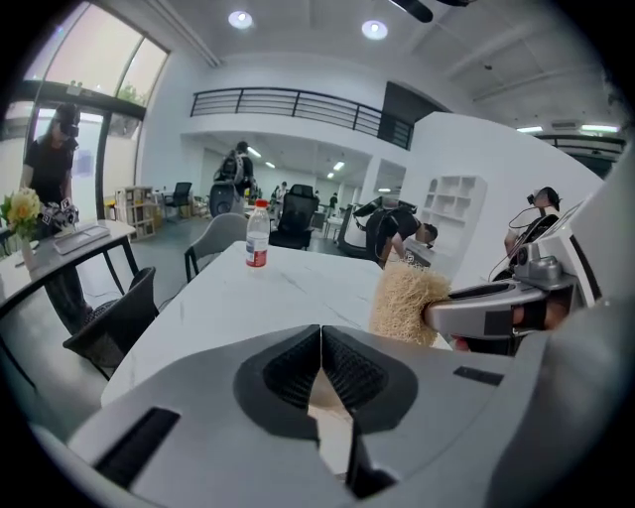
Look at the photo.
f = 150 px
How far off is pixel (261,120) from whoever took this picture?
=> About 2.7 m from the camera.
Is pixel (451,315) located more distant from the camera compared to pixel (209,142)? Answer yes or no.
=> no
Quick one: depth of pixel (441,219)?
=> Around 2.0 m.
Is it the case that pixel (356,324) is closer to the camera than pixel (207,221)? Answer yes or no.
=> yes
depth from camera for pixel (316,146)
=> 3.4 m or so.
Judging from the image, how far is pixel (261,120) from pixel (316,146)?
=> Around 1.5 m, point to point.
